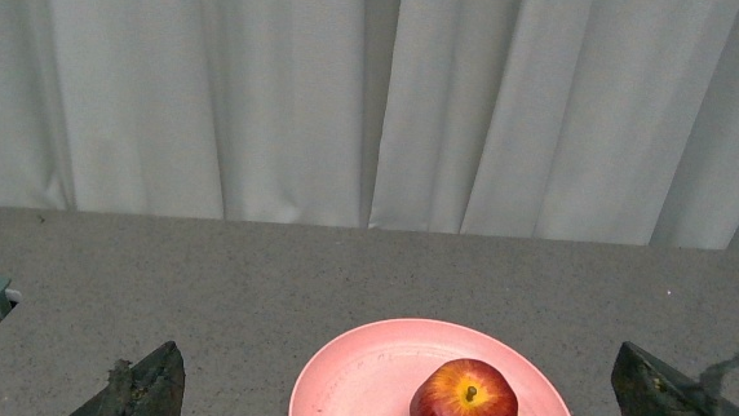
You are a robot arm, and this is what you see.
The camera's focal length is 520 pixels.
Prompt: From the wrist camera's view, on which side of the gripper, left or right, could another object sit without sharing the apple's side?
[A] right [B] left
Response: [B] left

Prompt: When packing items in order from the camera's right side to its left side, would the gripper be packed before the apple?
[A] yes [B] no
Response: [B] no

